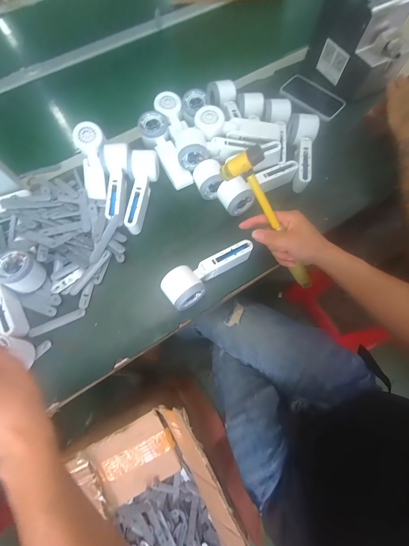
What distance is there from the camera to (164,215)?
0.486 m

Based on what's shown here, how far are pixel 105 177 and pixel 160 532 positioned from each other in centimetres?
75.6

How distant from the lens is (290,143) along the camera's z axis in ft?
1.694

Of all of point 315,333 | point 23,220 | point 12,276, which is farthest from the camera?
point 315,333

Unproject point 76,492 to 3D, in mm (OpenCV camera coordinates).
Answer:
(-136, 234, 262)

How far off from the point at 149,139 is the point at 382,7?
1.670 feet

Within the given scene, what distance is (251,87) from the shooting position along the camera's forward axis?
598 millimetres

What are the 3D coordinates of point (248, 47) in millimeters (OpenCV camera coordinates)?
(153, -778, 850)

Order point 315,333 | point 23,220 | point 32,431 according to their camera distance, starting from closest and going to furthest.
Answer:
point 32,431
point 23,220
point 315,333

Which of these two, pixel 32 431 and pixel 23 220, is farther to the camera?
pixel 23 220

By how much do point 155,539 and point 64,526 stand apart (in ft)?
1.462

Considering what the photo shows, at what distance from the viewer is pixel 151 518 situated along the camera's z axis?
0.542 metres

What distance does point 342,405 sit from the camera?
442 mm

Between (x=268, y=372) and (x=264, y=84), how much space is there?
0.666 metres

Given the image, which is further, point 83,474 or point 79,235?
point 83,474

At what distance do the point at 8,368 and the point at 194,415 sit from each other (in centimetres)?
59.4

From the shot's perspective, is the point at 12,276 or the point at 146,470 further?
the point at 146,470

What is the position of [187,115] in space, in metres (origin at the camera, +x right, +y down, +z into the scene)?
(-0.035, -0.325, 0.509)

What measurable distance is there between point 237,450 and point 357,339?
647mm

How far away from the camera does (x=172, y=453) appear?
0.541 meters

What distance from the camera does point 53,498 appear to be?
0.780 ft

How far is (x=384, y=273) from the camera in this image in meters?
0.388

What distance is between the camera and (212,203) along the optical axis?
48.4cm
